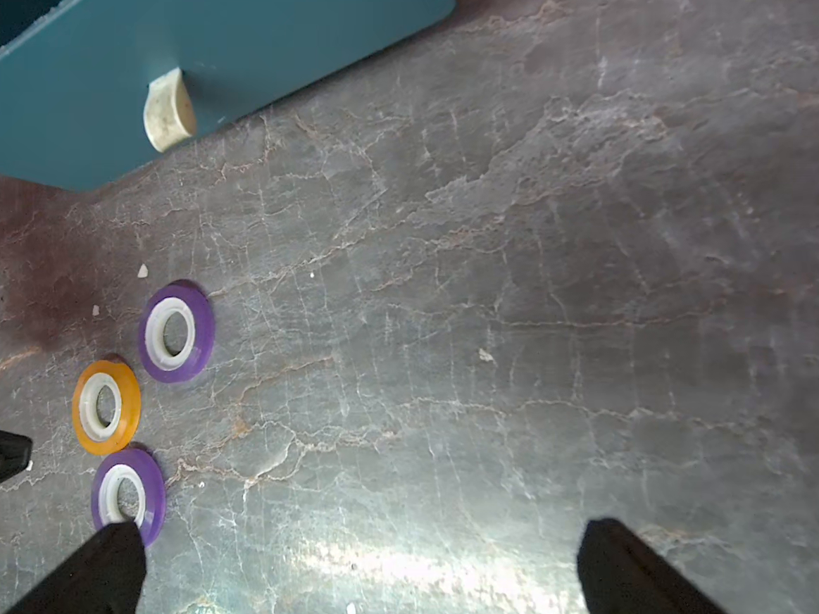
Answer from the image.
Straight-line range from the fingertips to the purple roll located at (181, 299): 21 centimeters.
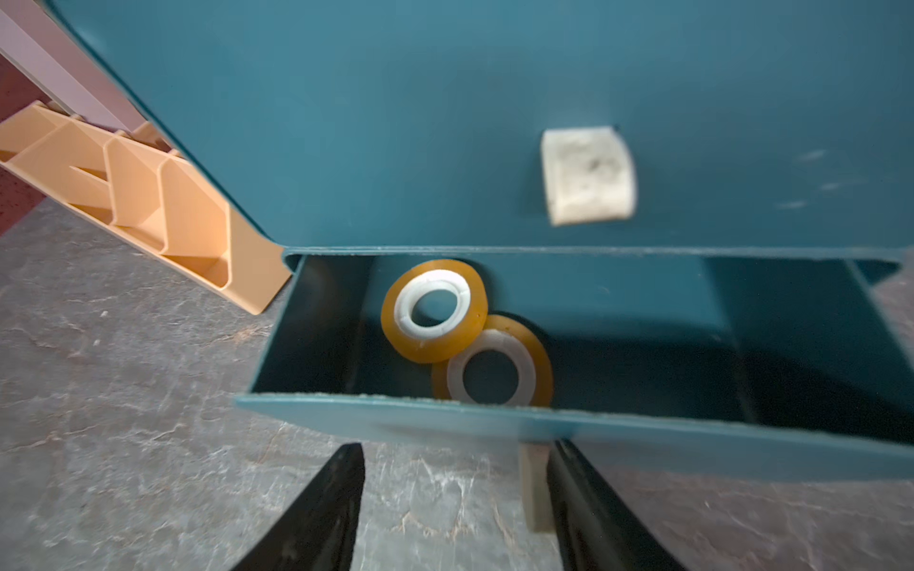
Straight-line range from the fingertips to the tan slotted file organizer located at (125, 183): 38 centimeters.
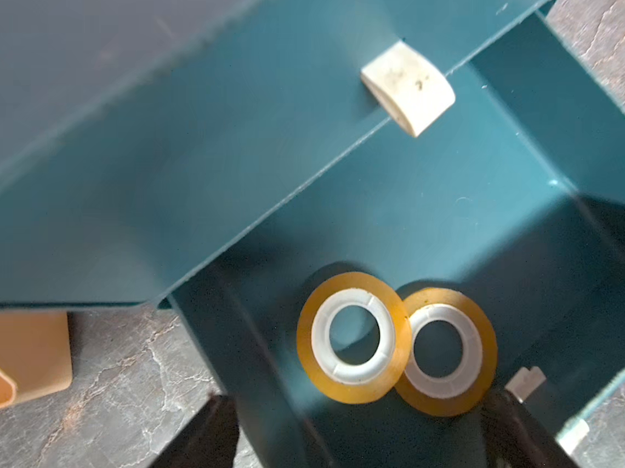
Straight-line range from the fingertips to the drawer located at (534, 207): 15 centimeters.
